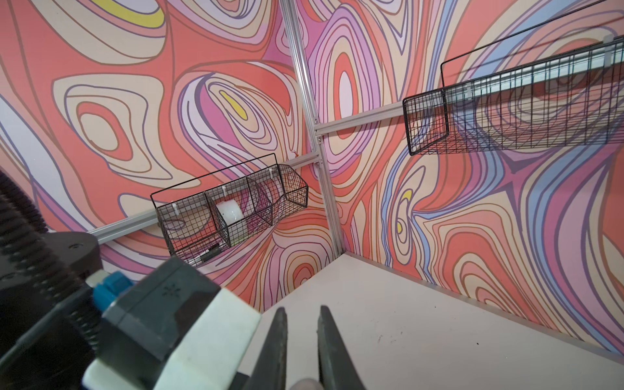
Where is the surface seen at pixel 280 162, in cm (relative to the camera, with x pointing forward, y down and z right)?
(74.6, -10.3, -6.4)

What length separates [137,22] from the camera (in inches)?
20.41

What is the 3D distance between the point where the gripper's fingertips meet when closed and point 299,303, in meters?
0.62

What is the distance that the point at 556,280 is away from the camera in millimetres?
414

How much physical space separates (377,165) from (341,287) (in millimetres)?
369

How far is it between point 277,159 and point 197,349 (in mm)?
690

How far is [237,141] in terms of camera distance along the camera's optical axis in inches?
26.10

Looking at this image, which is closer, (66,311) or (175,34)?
(66,311)

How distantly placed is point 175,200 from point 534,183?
760 mm

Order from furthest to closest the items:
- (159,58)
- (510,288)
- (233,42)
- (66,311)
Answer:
1. (233,42)
2. (159,58)
3. (510,288)
4. (66,311)

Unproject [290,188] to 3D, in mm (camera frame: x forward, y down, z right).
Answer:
(732, -18, -29)

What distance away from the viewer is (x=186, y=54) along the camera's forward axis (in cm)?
57.8

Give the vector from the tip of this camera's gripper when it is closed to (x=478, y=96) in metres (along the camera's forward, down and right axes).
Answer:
(0.298, -0.215, 0.324)

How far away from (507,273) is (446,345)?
201 millimetres

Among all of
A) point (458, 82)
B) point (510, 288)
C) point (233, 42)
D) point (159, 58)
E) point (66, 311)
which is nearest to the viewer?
point (66, 311)

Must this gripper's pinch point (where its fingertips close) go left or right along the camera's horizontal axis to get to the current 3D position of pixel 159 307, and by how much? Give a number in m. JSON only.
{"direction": "left", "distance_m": 0.046}

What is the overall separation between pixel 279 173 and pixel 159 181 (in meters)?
0.33

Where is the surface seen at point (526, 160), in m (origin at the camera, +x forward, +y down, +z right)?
(0.403, -0.059, 0.421)

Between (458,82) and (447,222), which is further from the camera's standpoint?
(447,222)

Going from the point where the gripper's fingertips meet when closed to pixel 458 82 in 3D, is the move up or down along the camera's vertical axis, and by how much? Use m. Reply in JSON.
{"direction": "up", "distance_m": 0.245}

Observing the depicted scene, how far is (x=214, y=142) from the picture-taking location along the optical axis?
626mm

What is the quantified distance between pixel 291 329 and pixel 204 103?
624 millimetres

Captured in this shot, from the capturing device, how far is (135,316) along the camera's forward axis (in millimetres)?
68

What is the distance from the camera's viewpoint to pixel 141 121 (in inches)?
20.99

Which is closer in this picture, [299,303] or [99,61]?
[99,61]

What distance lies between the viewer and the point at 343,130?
28.68 inches

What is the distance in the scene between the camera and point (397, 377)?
41.4cm
